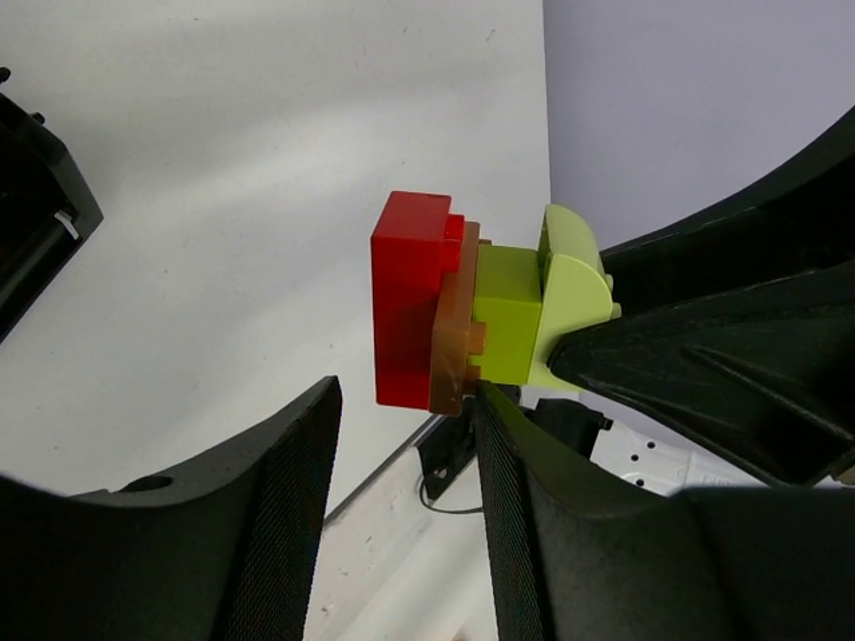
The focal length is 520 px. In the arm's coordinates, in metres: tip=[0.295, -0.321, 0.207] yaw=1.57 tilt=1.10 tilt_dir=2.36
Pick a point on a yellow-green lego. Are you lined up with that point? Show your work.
Yellow-green lego: pixel (575, 281)
Going straight down, the gripper lands at: (104, 311)
Offset right in the image ≈ 0.022 m
Offset up in the image ≈ 0.032 m
Image right, in the arm's axes = (cos(yaw), sin(yaw)) = (cos(1.57), sin(1.57)) = (0.001, 1.000)
Image up, in the arm's axes = (-sin(yaw), cos(yaw)) = (-1.000, 0.001)
Move = offset right × image right + offset up × image up = 0.022 × (0.001, 1.000) + 0.032 × (-1.000, 0.001) = (-0.032, 0.022) m
New position = tip + move = (0.295, -0.321) + (-0.032, 0.022) = (0.263, -0.299) m
Length of the move = √((-0.032)² + 0.022²) = 0.039 m
Lined up (within 0.02 m)? 0.039 ≥ 0.02, so no
